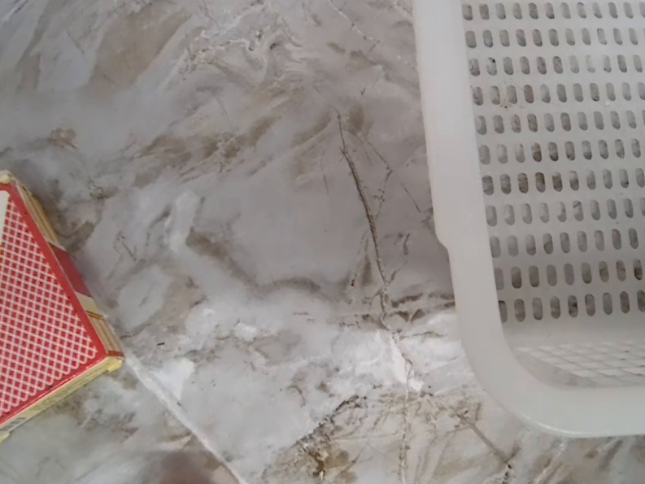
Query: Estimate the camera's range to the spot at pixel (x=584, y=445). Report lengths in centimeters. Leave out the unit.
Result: 25.3
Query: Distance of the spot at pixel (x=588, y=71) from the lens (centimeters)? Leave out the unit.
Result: 29.5
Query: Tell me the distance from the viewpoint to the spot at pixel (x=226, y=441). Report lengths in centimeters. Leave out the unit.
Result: 25.4
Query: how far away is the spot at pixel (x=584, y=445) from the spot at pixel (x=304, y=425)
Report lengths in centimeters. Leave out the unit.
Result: 13.9
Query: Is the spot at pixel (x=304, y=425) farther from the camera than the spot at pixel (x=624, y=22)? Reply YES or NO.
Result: NO
